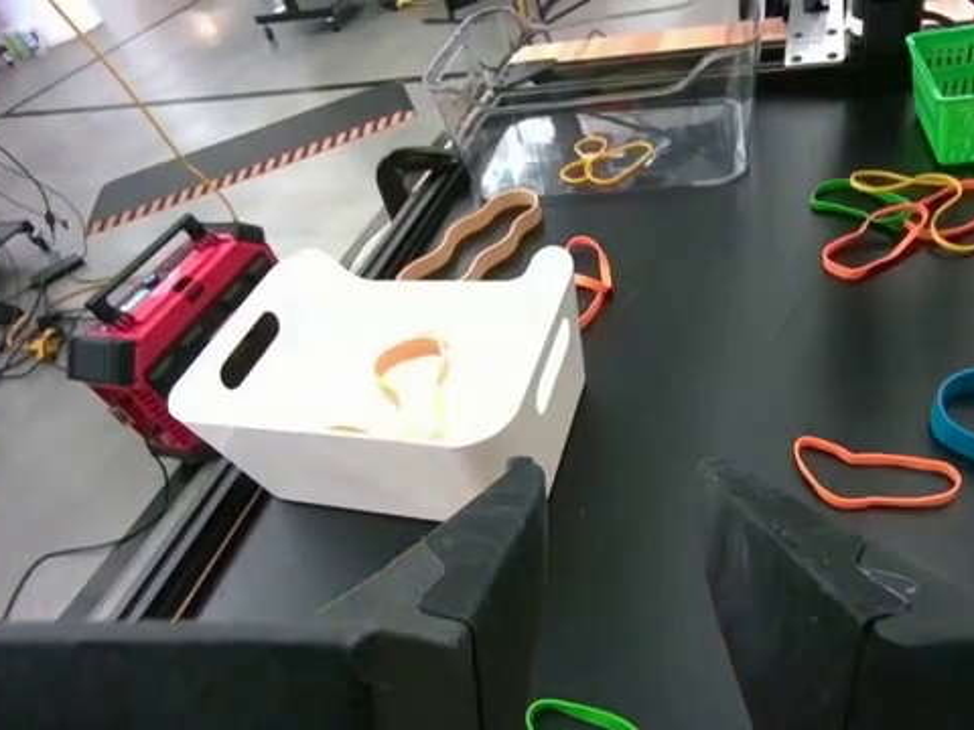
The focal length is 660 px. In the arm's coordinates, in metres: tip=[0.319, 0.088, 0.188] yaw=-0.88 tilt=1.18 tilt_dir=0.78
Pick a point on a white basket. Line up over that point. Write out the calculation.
White basket: pixel (398, 473)
Where the gripper would land: below the image
Error right in the image ~ -0.120 m
Error up in the image ~ 0.126 m
Image right, in the arm's axes = (cos(yaw), sin(yaw)) = (cos(-0.88), sin(-0.88)) = (0.637, -0.771)
Image up, in the arm's axes = (-sin(yaw), cos(yaw)) = (0.771, 0.637)
Move = error right * image right + error up * image up = -0.120 * (0.637, -0.771) + 0.126 * (0.771, 0.637) = (0.021, 0.173) m
New position = tip + move = (0.319, 0.088) + (0.021, 0.173) = (0.340, 0.261) m
Length of the move = sqrt(0.021**2 + 0.173**2) = 0.174 m
Lined up to begin with (within 0.02 m)? 0.174 >= 0.02, so no
